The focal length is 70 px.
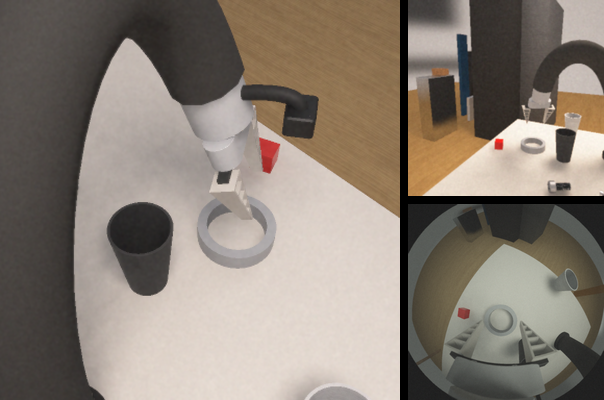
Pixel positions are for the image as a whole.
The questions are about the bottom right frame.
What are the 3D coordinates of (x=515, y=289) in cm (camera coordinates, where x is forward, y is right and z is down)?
(22.2, 3.3, -4.3)

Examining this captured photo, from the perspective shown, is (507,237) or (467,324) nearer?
(467,324)

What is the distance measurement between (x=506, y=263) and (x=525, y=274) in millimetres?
83

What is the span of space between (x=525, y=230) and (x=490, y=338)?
145.8 cm

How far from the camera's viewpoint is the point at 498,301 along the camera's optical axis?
0.728ft

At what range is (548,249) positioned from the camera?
884 millimetres

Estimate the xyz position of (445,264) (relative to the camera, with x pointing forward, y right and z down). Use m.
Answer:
(0.957, -1.418, -0.892)

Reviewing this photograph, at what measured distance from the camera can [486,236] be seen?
946 millimetres

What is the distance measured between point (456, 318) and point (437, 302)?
1445mm

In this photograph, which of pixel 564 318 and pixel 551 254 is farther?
pixel 551 254

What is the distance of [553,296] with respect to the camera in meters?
0.216

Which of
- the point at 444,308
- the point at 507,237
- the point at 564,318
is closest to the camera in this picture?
the point at 564,318

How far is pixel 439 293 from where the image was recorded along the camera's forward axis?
36.38 inches

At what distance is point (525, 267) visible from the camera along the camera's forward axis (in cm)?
22.4

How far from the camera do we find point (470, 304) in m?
0.225

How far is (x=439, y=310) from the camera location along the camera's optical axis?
906 mm

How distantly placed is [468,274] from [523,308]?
1053 millimetres

